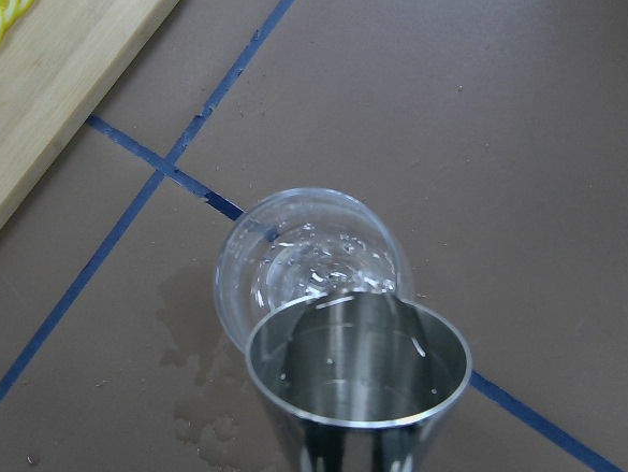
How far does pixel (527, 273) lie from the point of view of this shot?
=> 34.6 cm
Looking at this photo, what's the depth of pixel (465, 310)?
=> 34.6 cm
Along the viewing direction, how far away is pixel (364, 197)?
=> 37.1 cm
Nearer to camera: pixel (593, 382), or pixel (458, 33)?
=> pixel (593, 382)
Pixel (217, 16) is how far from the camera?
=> 41.9 cm
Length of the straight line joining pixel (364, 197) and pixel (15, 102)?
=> 29.7 cm
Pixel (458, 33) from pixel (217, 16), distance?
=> 19.9 cm
